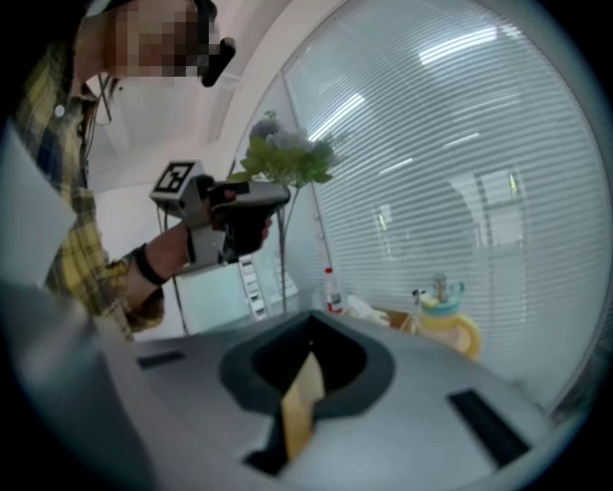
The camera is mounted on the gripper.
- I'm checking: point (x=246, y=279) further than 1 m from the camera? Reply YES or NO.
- YES.
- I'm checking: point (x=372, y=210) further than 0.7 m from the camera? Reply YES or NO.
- NO.
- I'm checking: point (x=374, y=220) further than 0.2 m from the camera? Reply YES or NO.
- YES.
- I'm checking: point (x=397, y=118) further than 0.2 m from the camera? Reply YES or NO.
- YES.
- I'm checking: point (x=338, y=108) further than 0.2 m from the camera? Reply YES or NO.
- YES.
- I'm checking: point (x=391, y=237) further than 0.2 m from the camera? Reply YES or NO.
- YES.
